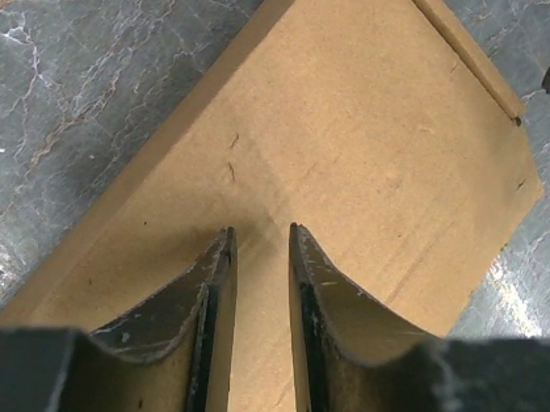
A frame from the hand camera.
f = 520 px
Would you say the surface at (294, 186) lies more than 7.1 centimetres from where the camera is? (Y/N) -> Y.
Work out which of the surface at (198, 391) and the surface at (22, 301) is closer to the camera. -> The surface at (198, 391).
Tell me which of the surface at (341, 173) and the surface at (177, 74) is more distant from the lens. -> The surface at (177, 74).
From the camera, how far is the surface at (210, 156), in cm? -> Roughly 14.5 centimetres.
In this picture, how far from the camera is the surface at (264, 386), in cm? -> Roughly 16.2 centimetres.
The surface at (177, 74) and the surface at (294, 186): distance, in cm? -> Roughly 6.8 centimetres.
